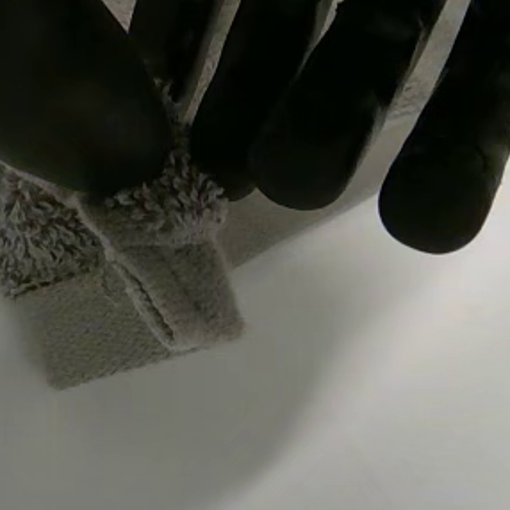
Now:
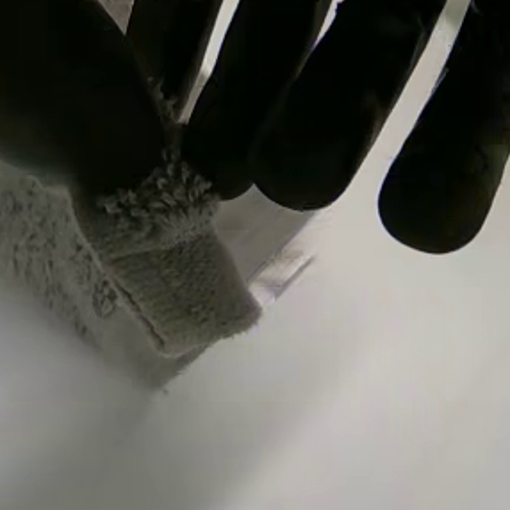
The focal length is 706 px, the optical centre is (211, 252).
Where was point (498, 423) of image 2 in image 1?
out of view
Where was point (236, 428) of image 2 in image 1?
out of view
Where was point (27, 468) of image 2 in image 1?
out of view
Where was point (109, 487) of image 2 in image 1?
out of view
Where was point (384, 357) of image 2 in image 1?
out of view
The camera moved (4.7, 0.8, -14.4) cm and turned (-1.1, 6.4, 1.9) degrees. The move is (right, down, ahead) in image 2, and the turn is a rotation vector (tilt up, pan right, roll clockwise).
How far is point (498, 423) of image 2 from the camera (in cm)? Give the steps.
Match in image 1: out of view, so can't triangulate
Estimated depth ≈ 41.1 cm
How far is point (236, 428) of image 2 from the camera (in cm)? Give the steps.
Match in image 1: out of view, so can't triangulate
Estimated depth ≈ 31.6 cm
